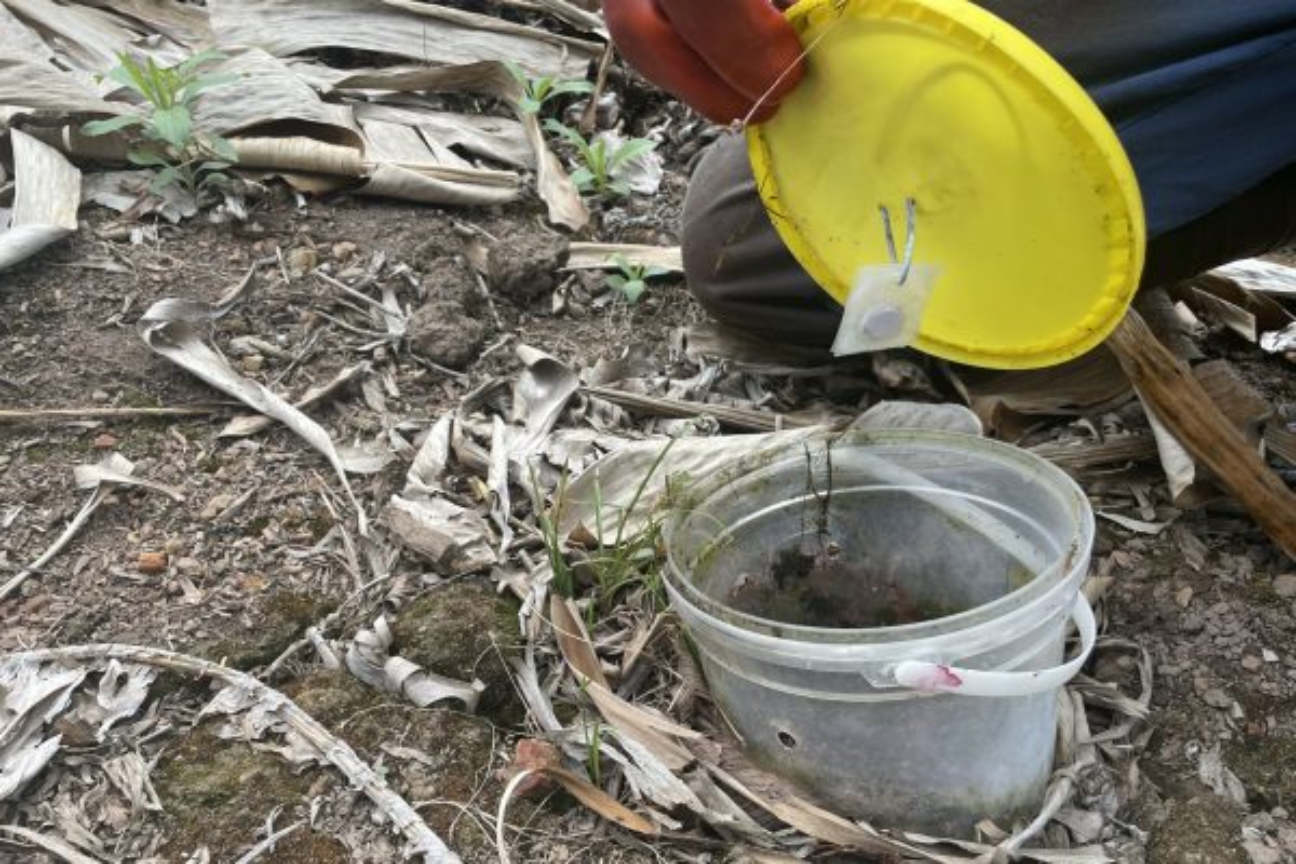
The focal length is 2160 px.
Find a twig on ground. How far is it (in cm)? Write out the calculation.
Position in the image: (700, 411)
Edges: (582, 392), (817, 424)
Size in pixels = √((817 − 582)² + (424 − 392)²) = 237 px
Real size ≈ 13.3 cm
Depth = focal length × real size / size in pixels = 2160 × 13.3 / 237 = 121.2 cm
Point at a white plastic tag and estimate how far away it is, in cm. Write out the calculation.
Position in the image: (884, 307)
Edges: (834, 355), (934, 264)
Size in pixels = √((934 − 834)² + (355 − 264)²) = 135 px
Real size ≈ 6.1 cm
Depth = focal length × real size / size in pixels = 2160 × 6.1 / 135 = 97.6 cm
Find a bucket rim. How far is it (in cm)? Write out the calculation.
Position in the image: (897, 633)
Edges: (664, 573), (1091, 530)
Size in pixels = √((1091 − 664)² + (573 − 530)²) = 429 px
Real size ≈ 18.6 cm
Depth = focal length × real size / size in pixels = 2160 × 18.6 / 429 = 93.7 cm
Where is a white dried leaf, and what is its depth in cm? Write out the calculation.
Position in the image: (217, 372)
Edges: (158, 301), (368, 525)
Size in pixels = √((368 − 158)² + (525 − 301)²) = 307 px
Real size ≈ 17.1 cm
Depth = focal length × real size / size in pixels = 2160 × 17.1 / 307 = 120.3 cm
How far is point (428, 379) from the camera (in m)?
1.237
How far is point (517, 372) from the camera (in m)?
1.243
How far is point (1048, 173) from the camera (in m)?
0.912
